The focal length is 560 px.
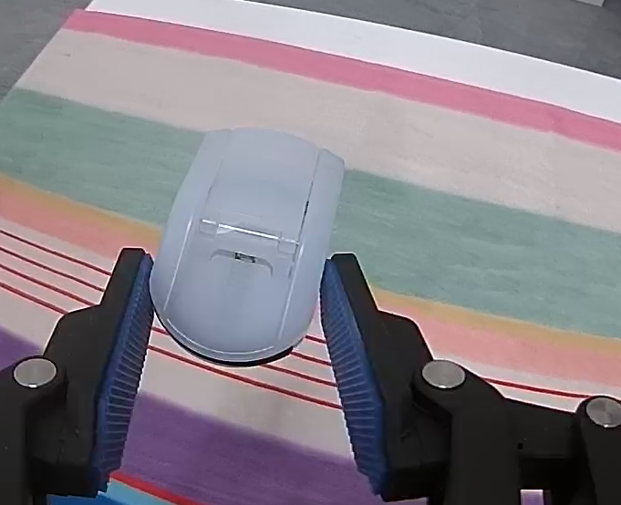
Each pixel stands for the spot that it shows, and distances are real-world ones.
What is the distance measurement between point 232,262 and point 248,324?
0.014 m

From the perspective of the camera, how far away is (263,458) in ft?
0.991

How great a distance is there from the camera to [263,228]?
12.4 cm

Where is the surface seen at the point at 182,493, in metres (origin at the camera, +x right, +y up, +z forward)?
(-0.065, -0.138, 0.289)

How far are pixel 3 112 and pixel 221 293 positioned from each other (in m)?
0.388

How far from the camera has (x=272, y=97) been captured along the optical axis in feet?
1.393

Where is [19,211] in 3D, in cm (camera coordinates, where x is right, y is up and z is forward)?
(-20.7, 2.3, 36.3)

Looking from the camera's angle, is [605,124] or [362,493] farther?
[605,124]

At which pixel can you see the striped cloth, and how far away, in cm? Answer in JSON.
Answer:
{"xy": [457, 176], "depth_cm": 39.7}

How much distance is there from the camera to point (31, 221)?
0.360 metres

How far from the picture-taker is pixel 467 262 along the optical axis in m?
0.366

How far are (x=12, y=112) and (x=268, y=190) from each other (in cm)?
37.5

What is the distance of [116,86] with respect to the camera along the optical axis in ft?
1.389

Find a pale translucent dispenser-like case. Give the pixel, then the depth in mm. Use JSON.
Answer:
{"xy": [248, 246], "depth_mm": 123}

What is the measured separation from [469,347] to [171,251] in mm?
260

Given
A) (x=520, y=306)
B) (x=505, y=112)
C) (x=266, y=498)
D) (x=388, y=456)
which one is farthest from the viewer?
(x=505, y=112)

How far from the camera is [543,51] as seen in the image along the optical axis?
112.6cm

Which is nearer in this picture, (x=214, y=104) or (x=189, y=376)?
(x=189, y=376)

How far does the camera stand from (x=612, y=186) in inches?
15.70
